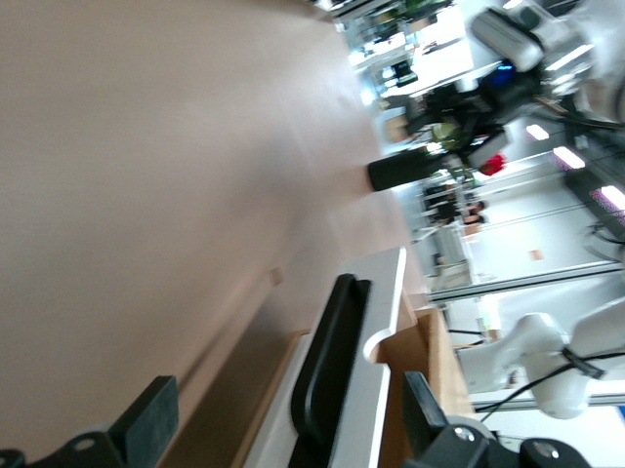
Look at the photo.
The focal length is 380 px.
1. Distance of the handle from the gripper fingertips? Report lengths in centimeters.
10.7 cm.
